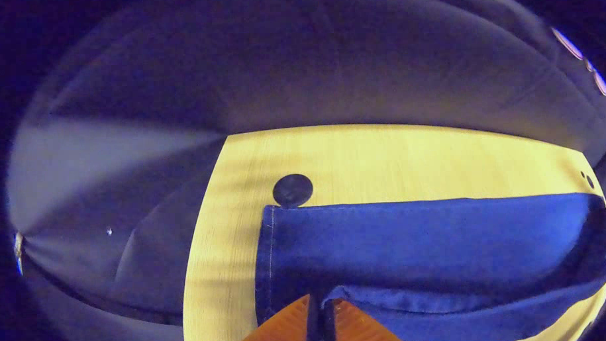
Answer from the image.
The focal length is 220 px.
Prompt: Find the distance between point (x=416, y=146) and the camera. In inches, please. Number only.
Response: 11.4

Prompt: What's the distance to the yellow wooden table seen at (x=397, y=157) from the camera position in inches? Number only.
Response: 11.2

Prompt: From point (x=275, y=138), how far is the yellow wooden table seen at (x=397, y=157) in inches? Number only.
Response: 7.4

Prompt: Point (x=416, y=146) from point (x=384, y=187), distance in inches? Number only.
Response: 4.0

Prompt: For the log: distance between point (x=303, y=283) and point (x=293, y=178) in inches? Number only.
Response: 6.0

